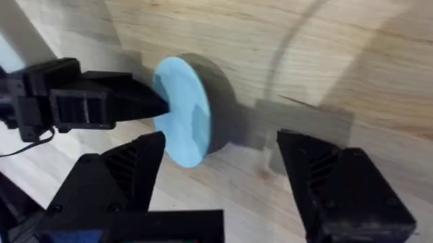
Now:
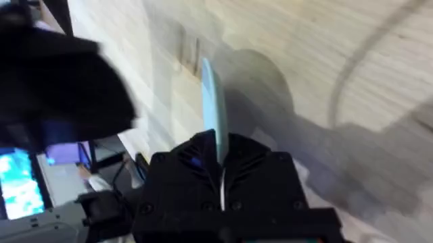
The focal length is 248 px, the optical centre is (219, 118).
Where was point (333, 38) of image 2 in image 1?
[221, 59]
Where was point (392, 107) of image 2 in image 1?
[266, 92]
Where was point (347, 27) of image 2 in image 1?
[227, 51]
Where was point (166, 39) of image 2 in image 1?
hidden
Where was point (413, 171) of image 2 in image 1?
[291, 128]
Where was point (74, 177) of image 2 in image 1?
out of view
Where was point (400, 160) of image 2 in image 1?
[282, 125]
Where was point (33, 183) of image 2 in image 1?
out of view
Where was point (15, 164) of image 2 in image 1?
out of view
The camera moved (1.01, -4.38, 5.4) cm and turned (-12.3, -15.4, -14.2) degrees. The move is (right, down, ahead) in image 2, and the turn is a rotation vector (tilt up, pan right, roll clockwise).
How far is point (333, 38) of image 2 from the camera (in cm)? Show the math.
In image 1: (221, 59)
Lens distortion: small
Without the rotation = (221, 59) rotated by (12.3, 15.4, 14.2) degrees = (316, 6)
Parallax in y = 6 - 38 = -32 px
Pixels from centre = 6 - 118 = -112 px
Depth = (focal length * move down - pixels from centre * move ahead) / parallax = (248 * (-4.38) - (-112) * 5.4) / (-32) = (-1086.24 - (-604.8)) / (-32) = -481.44 / (-32) = 15.0 cm
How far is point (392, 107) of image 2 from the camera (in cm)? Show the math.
In image 1: (266, 92)
Lens distortion: small
Without the rotation = (266, 92) rotated by (12.3, 15.4, 14.2) degrees = (357, 54)
Parallax in y = 54 - 107 = -53 px
Pixels from centre = 54 - 118 = -64 px
Depth = (focal length * move down - pixels from centre * move ahead) / parallax = (248 * (-4.38) - (-64) * 5.4) / (-53) = (-1086.24 - (-345.6)) / (-53) = -740.64 / (-53) = 14.0 cm
